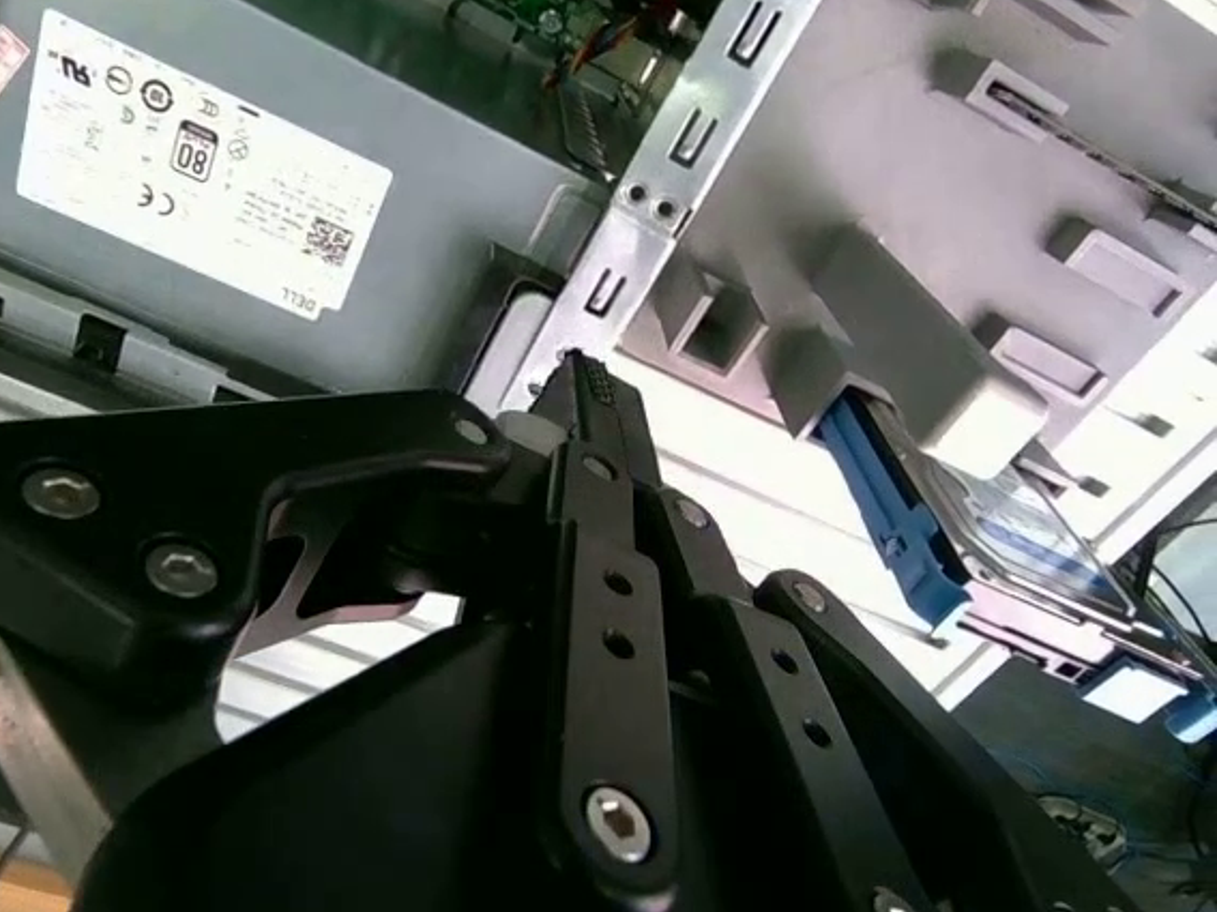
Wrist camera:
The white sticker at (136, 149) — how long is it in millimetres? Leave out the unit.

77

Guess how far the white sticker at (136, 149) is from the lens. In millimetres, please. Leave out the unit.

188

